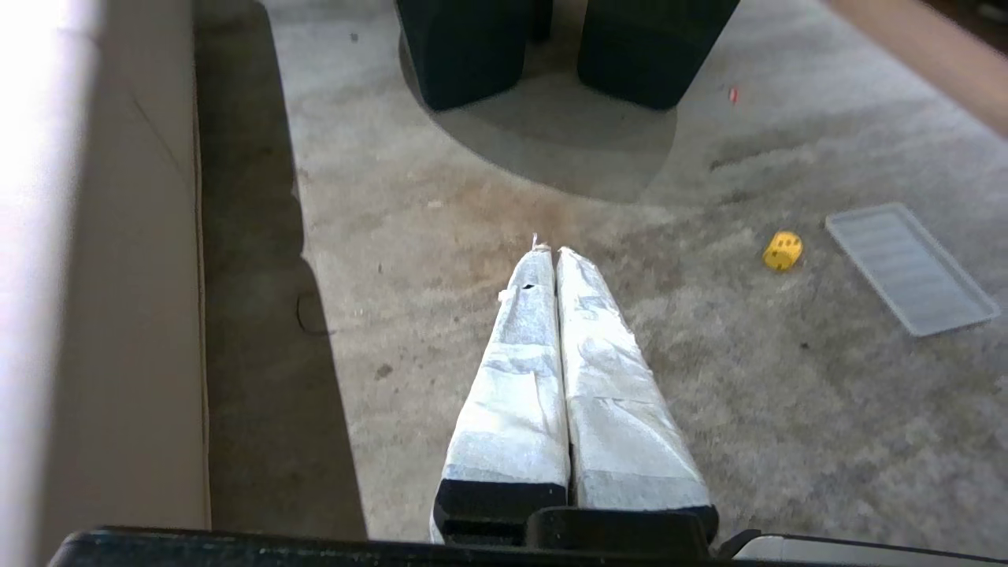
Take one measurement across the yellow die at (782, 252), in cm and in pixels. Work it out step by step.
Real size ≈ 6.7 cm
Edges: (773, 268), (794, 234)
Apparent size = √((794 - 773)² + (268 - 234)²) = 40 px
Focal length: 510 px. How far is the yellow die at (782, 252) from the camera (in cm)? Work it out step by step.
Depth = focal length · real size / apparent size = 510 · 6.7 / 40 = 85.4 cm
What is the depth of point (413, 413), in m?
0.73
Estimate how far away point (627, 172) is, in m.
1.02
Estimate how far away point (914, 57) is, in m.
1.32
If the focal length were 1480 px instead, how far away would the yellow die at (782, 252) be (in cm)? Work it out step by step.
Depth = focal length · real size / apparent size = 1480 · 6.7 / 40 = 247.9 cm
